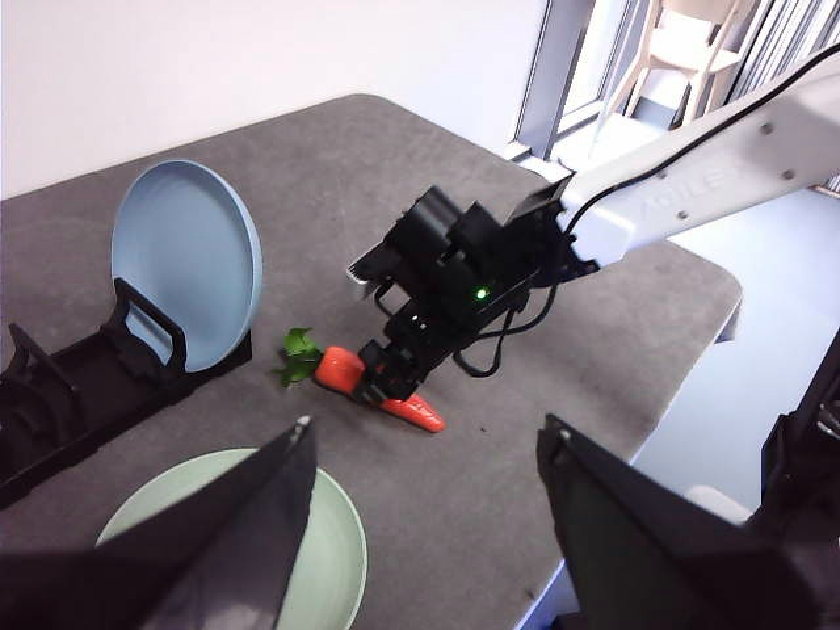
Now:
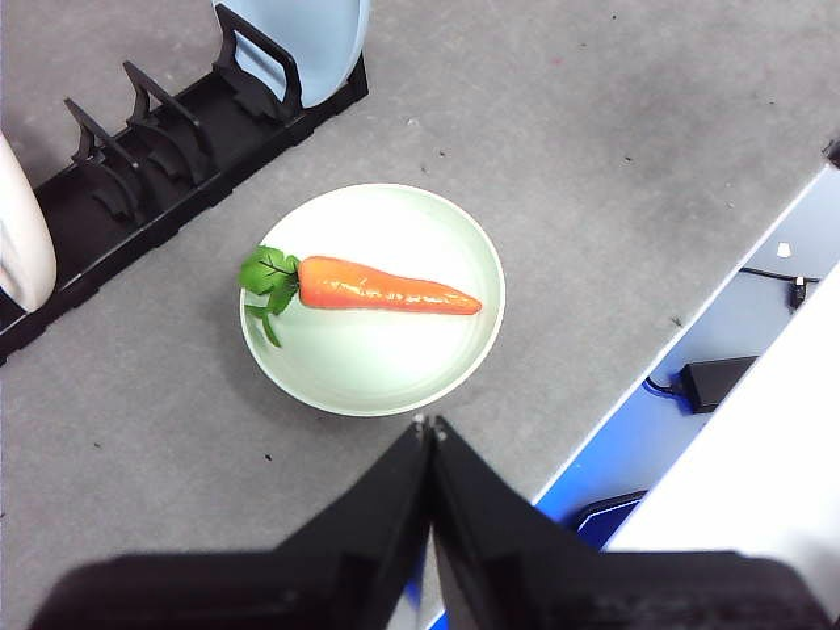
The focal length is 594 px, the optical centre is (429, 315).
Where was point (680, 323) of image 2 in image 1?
[532, 595]
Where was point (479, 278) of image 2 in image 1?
[344, 549]
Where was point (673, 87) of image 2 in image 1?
[518, 368]
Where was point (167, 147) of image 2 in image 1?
[36, 404]
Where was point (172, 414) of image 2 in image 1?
out of view
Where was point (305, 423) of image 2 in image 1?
out of view
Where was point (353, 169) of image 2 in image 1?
[228, 431]
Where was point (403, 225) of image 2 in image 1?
hidden
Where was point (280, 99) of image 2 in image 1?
[164, 363]
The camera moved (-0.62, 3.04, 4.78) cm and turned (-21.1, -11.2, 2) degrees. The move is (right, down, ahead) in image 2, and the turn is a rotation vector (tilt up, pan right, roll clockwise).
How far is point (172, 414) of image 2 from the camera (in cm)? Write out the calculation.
Match in image 1: out of view, so can't triangulate
Depth ~ 43.9 cm
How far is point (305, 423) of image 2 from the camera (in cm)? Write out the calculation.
Match in image 1: out of view, so can't triangulate
Depth ~ 43.4 cm
